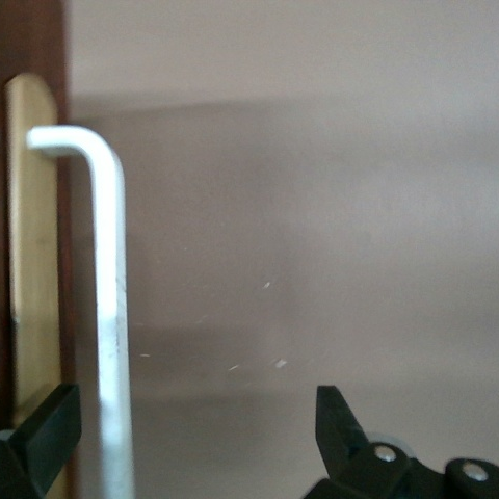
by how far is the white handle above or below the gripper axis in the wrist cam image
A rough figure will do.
up 4 in
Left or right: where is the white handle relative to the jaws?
left
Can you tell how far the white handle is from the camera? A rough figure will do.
approximately 6 in
